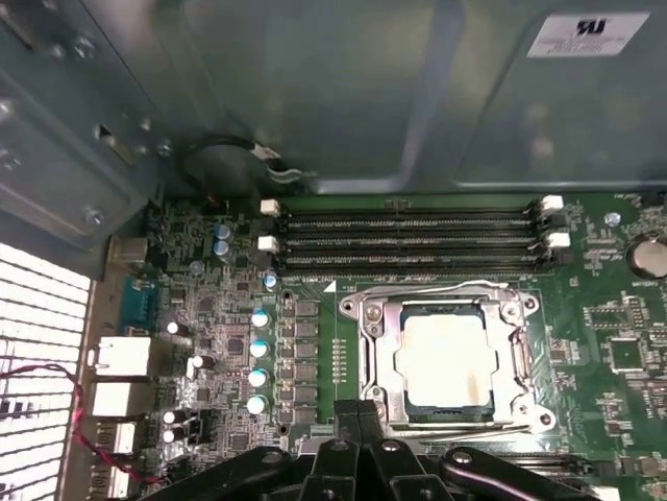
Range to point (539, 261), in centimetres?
approximately 21.3 cm
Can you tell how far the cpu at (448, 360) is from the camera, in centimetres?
approximately 19.9 cm
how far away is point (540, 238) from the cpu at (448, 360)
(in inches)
approximately 3.2 in
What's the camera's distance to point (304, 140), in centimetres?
approximately 18.9 cm
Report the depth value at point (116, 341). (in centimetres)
approximately 18.5 cm
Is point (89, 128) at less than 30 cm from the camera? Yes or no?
yes
